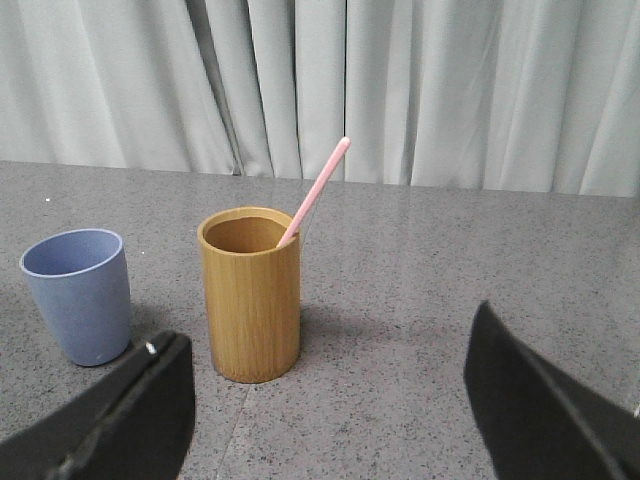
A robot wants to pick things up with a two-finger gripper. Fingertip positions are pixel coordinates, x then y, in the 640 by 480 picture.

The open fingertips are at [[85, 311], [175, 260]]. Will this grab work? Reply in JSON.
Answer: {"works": false, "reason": "slips"}

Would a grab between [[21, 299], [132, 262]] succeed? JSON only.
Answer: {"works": true}

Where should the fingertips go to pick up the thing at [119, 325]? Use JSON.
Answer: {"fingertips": [[20, 295], [134, 265]]}

